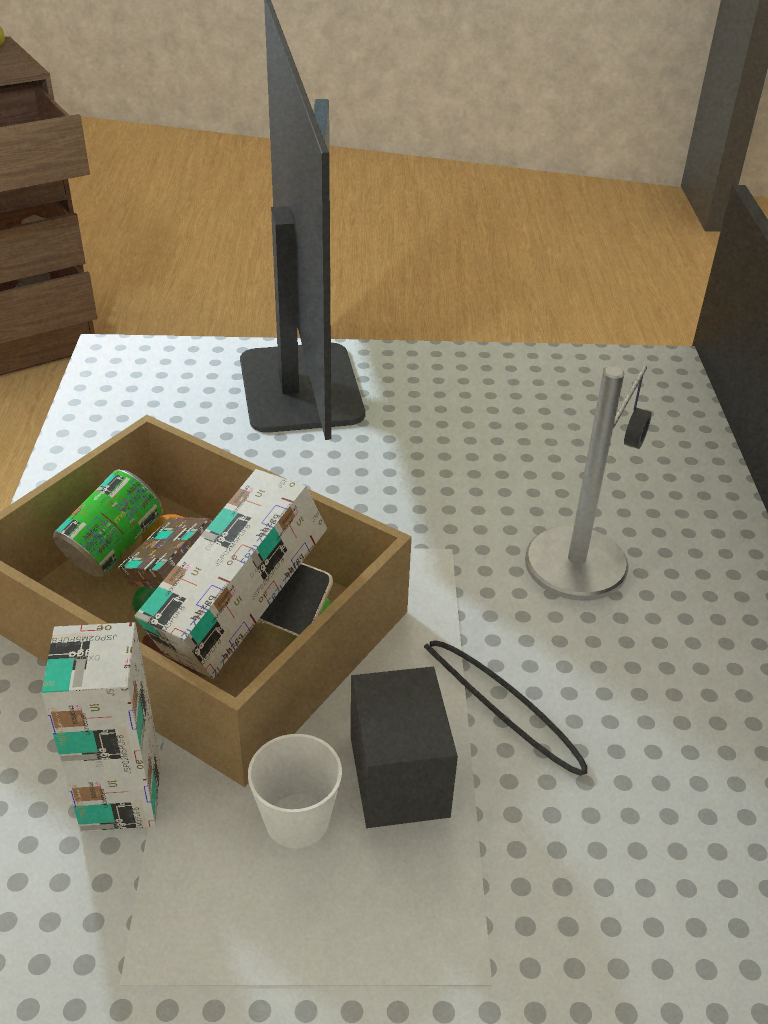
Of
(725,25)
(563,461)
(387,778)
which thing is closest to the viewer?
(387,778)

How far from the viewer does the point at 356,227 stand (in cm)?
357.8

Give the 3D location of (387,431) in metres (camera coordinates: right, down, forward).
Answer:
(0.005, -0.117, 1.530)

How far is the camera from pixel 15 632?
46.38 inches

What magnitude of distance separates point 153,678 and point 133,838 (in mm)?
152

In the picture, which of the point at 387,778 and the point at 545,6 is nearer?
the point at 387,778

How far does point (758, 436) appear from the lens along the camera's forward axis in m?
1.447

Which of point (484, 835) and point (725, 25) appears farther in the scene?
point (725, 25)

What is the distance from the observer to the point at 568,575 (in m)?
1.287

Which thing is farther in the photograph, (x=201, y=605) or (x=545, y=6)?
(x=545, y=6)

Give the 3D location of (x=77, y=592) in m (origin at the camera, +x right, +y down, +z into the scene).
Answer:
(-0.365, 0.096, 1.257)

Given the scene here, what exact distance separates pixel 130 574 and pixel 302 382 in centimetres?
54.8

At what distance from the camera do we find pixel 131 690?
0.905 meters

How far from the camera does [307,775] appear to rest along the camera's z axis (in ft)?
3.392

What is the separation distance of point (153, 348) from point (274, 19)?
20.77 inches

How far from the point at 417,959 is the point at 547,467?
739 millimetres

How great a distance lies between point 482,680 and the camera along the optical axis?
1.174 m

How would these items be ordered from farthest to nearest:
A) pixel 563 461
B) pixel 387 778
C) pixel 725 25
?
1. pixel 725 25
2. pixel 563 461
3. pixel 387 778

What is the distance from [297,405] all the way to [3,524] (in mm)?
508

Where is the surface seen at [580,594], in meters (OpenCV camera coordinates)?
(0.236, 0.099, 1.266)

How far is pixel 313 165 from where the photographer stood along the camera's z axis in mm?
1155

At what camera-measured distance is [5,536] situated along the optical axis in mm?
1193

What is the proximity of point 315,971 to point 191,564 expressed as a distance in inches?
15.94
